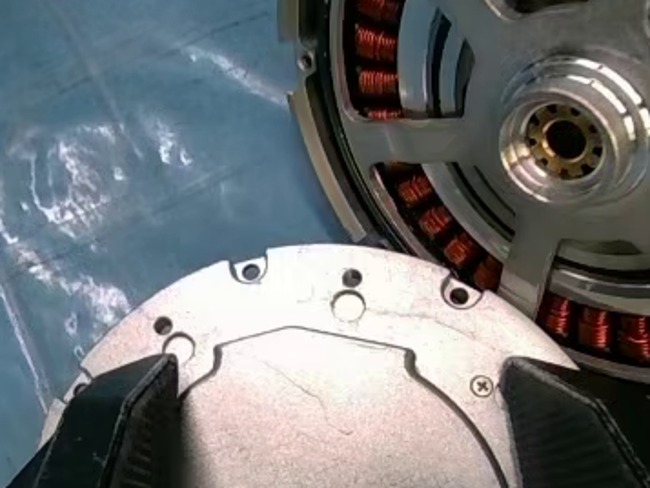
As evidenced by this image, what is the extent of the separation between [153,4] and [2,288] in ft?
0.250

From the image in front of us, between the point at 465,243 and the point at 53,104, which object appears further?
the point at 53,104

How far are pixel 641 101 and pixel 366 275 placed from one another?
0.042 meters

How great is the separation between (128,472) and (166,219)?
7.3cm

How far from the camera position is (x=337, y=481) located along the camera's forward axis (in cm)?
9.1

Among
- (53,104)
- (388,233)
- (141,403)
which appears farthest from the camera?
(53,104)

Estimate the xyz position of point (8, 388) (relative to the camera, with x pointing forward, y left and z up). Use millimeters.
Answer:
(118, 55, -25)

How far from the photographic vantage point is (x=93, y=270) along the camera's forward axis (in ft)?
0.430

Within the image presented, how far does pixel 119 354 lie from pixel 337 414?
1.34 inches

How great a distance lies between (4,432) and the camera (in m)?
0.114

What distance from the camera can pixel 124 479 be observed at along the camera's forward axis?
0.226 feet

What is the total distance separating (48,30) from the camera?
16.1cm

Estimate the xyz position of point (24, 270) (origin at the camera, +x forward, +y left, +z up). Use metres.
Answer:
(0.130, 0.056, -0.005)

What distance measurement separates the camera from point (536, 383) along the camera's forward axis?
92 millimetres

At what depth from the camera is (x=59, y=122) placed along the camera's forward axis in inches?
5.85

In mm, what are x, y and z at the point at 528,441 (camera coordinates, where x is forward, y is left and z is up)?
(92, -26, -25)

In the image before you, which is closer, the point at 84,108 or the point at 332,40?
the point at 332,40

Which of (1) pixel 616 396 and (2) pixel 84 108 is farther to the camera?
(2) pixel 84 108

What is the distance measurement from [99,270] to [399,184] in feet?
0.187

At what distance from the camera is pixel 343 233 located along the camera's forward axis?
0.448 ft

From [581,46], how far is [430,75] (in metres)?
0.026

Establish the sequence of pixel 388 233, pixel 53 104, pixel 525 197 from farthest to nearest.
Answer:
pixel 53 104
pixel 388 233
pixel 525 197

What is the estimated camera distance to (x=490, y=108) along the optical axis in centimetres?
10.1
